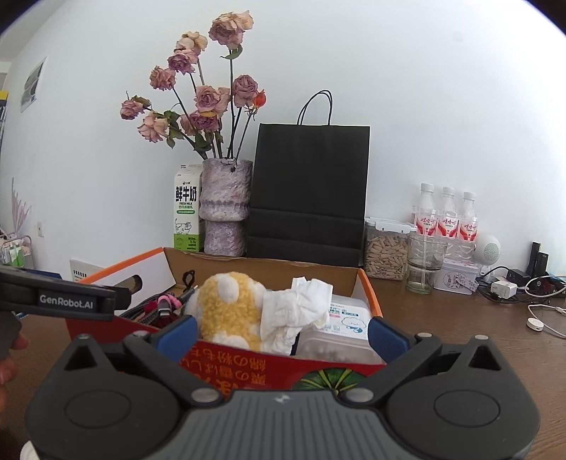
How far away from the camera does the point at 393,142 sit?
1.894ft

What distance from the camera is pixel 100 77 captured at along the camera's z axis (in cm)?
72.0

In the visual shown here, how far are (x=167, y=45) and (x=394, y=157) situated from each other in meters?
0.848

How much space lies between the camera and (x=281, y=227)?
58.1 centimetres

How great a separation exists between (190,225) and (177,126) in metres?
0.263

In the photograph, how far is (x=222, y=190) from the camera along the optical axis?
586mm

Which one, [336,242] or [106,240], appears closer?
[336,242]

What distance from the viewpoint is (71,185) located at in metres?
0.878

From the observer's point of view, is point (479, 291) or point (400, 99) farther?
point (400, 99)

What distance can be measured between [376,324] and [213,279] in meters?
0.146

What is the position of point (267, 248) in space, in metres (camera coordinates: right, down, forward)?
(-0.037, -0.017, 0.596)

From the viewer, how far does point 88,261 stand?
0.937m

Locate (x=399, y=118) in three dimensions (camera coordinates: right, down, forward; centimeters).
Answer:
(29.3, -34.9, 55.7)

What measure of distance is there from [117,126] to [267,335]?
98.4 centimetres

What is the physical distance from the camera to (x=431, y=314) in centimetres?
38.9

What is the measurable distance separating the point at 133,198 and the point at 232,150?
0.470m

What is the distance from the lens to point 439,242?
1.545 ft

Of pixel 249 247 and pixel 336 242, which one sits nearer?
pixel 336 242

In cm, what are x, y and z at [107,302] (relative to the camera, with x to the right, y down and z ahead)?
(-11.7, 3.1, 14.4)

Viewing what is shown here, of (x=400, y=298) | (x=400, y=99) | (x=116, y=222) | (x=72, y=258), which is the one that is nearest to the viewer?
(x=400, y=298)

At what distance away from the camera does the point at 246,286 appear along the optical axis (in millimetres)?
224

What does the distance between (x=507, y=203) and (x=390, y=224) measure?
1.329 feet

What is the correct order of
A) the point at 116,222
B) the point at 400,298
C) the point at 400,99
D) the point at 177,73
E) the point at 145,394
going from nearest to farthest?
the point at 145,394 < the point at 400,298 < the point at 400,99 < the point at 177,73 < the point at 116,222
